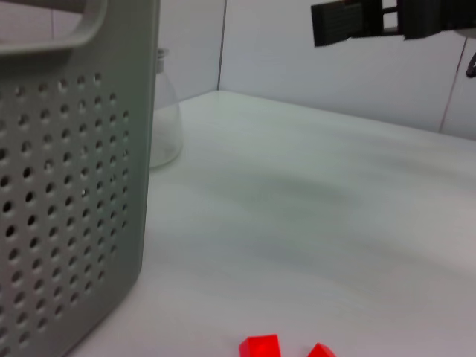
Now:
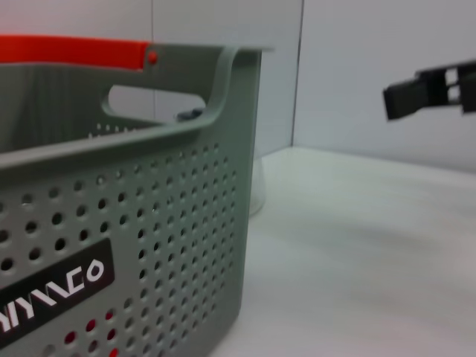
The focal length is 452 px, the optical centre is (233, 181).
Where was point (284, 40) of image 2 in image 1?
out of view
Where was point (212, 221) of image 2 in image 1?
[95, 173]
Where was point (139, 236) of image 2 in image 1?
out of view
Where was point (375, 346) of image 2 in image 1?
[286, 309]
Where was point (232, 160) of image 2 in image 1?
[123, 97]
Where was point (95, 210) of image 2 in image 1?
out of view
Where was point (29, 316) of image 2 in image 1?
out of view
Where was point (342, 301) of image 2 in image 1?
[255, 260]
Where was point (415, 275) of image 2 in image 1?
[331, 231]
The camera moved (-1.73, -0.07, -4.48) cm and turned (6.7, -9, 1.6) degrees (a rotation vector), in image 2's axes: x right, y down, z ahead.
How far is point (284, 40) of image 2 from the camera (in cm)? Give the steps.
Same point in image 1: out of view, so can't triangulate
Depth by eye ≈ 79.8 cm
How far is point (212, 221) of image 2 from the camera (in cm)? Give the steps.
Same point in image 1: (95, 173)
Lens distortion: small
Corrected for the turn = (95, 173) rotated by (-6.7, 9, -1.6) degrees = (170, 228)
Parallax in x = 170 - 212 = -42 px
Pixels from centre = 170 - 233 = -63 px
Depth = (focal length * move right - pixels from centre * move ahead) / parallax = (452 * (-1.73) - (-63) * (-4.48)) / (-42) = (-781.96 - 282.24) / (-42) = -1064.2 / (-42) = 25.3 cm
